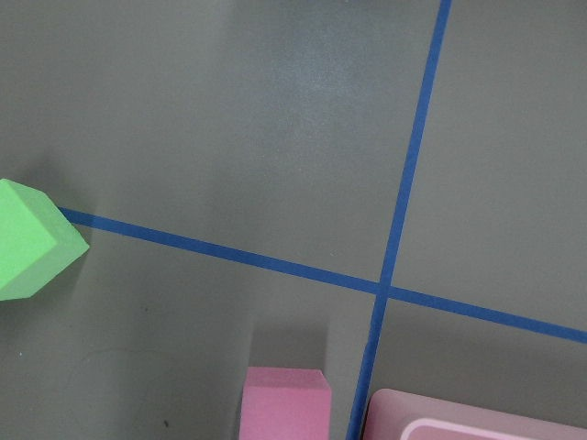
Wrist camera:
Q: Compare the depth of the surface at 500,157 and the surface at 256,379. Which is farther?
A: The surface at 500,157.
Q: Give me the direct distance from the surface at 548,283 to the surface at 500,157. (Unit: cm)
A: 11.8 cm.
Q: does the surface at 526,136 exceed 20 cm in distance from the camera
A: Yes.
Q: Any idea how far the surface at 256,379 is from the surface at 446,112, in cm?
A: 27.6 cm.
Q: Need depth of the surface at 19,14 from the camera. (Unit: cm)
A: 36.4 cm.
Q: How much distance lies between the surface at 526,136 and the surface at 19,14, point to point, in cm?
A: 45.9 cm.
